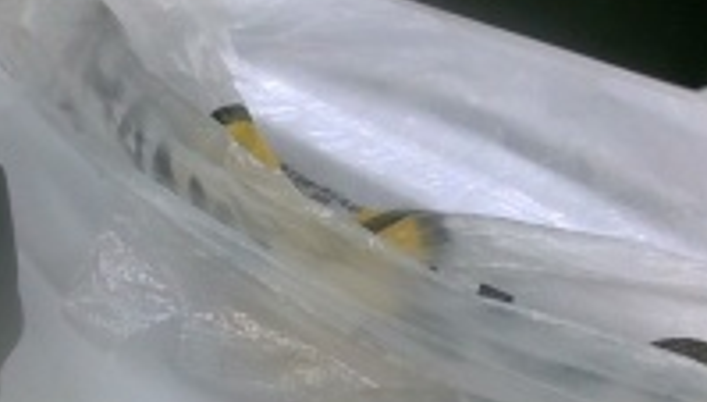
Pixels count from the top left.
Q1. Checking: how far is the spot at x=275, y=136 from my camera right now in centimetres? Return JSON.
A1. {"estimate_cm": 27.2}

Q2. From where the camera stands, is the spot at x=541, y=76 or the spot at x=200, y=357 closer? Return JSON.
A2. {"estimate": "spot at x=200, y=357"}

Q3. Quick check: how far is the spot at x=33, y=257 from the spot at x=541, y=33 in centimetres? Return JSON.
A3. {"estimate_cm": 15.5}

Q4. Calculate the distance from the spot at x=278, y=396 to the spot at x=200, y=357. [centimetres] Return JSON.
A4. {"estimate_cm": 2.3}

